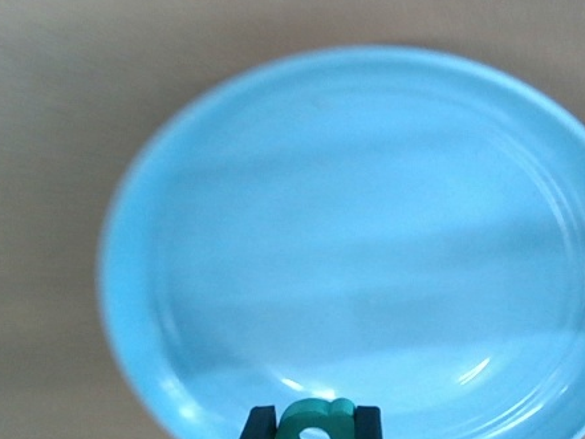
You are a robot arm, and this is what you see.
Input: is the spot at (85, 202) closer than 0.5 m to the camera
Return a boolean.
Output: true
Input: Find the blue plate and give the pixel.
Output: (370, 222)
